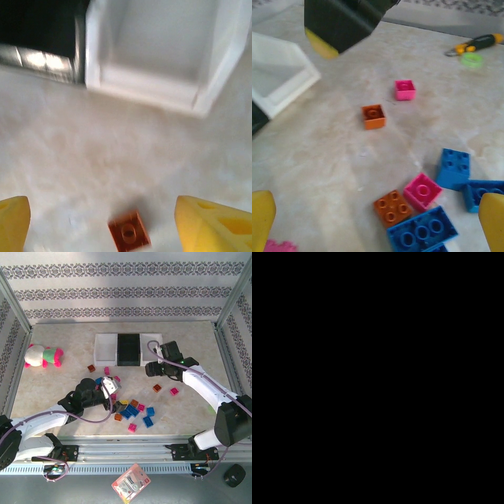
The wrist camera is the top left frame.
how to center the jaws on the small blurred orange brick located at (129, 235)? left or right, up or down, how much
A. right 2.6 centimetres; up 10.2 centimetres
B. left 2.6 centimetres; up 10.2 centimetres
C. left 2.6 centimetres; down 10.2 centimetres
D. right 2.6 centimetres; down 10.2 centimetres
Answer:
D
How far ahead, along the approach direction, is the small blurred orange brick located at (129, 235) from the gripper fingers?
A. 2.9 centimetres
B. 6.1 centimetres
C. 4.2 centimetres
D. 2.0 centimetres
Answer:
B
